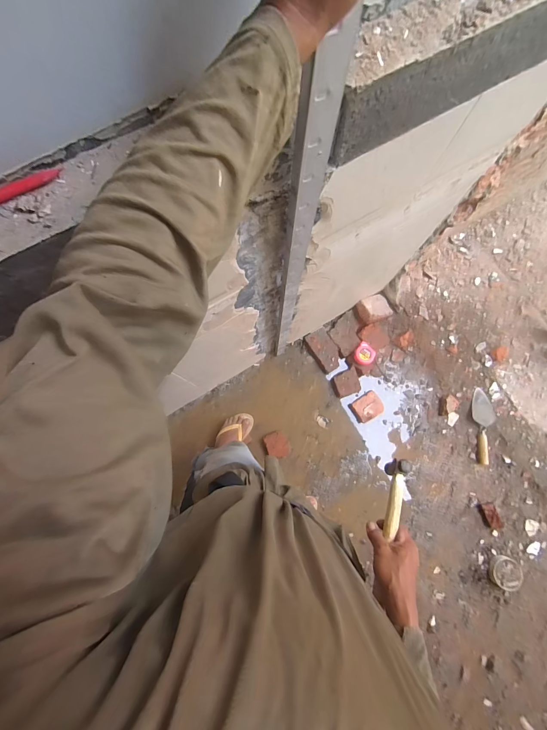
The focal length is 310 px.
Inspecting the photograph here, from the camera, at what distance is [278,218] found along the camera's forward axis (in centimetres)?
50.2

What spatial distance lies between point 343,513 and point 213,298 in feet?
3.668

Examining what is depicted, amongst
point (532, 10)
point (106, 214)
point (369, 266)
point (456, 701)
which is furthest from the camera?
point (456, 701)

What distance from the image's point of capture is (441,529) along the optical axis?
129.7 cm

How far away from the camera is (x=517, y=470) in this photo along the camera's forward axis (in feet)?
4.314

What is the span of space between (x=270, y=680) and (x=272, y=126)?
35.5 centimetres

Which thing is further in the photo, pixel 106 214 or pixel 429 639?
pixel 429 639

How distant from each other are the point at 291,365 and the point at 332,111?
1111 mm

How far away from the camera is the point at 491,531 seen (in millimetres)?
1284

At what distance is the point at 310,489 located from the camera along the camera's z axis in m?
1.305

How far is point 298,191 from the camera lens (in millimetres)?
410

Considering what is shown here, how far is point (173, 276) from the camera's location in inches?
9.12

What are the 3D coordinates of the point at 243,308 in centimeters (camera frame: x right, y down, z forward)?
(-7.0, -13.1, 73.1)

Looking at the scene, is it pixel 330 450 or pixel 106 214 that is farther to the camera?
pixel 330 450

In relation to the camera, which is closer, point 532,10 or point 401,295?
point 532,10

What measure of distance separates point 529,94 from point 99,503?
2.755 ft

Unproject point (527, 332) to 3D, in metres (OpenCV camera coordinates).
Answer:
(1.132, -0.145, 1.401)

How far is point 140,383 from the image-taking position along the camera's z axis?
0.196 m

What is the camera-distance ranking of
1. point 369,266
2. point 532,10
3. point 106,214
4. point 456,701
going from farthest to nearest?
point 456,701
point 369,266
point 532,10
point 106,214

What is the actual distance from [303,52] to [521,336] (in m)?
1.609

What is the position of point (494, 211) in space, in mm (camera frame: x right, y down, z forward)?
(1056, -731, 1499)

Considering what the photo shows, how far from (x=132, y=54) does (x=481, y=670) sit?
6.872 ft

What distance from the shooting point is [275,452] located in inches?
51.60
